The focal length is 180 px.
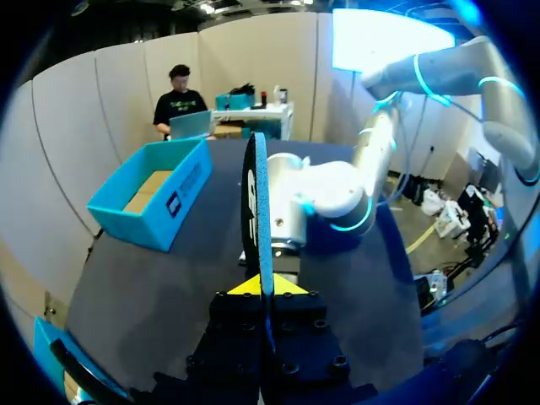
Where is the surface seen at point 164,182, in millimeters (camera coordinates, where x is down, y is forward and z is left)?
(-58, 375, 249)

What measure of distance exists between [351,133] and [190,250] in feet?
6.88

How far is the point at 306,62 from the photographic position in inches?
57.26

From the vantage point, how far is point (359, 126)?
5.709 ft

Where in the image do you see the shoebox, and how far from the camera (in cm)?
[156, 198], 34.5 cm

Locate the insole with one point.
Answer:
[257,211]

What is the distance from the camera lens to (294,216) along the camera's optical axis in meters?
0.30

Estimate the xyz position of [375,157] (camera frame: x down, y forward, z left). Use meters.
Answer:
(-0.106, 0.322, -0.230)

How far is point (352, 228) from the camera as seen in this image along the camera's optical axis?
31.4 centimetres

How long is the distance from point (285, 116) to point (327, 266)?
1475mm

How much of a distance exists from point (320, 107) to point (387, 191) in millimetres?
1259

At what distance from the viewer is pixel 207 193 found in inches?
22.01

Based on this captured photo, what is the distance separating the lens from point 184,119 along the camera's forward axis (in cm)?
115.1

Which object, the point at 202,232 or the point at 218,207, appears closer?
the point at 202,232

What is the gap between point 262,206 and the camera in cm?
9.7

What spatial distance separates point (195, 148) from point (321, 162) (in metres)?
0.48

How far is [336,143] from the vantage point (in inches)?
79.24

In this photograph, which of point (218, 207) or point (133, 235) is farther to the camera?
point (218, 207)

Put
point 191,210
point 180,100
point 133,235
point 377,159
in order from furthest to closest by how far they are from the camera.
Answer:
point 180,100
point 191,210
point 133,235
point 377,159
